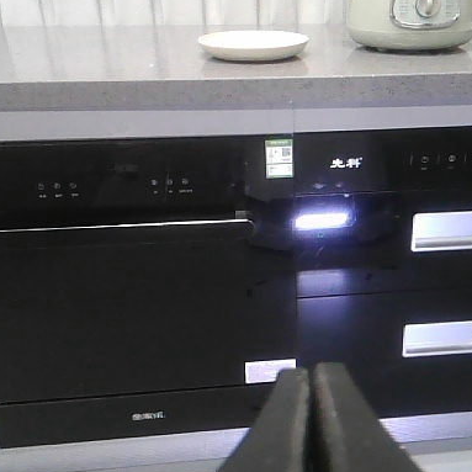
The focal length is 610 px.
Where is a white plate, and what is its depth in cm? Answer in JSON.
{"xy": [277, 51], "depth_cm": 100.7}
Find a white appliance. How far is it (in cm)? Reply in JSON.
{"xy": [390, 15], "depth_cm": 104.8}
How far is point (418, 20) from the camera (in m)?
1.037
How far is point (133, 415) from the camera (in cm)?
119.8
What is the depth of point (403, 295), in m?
1.144
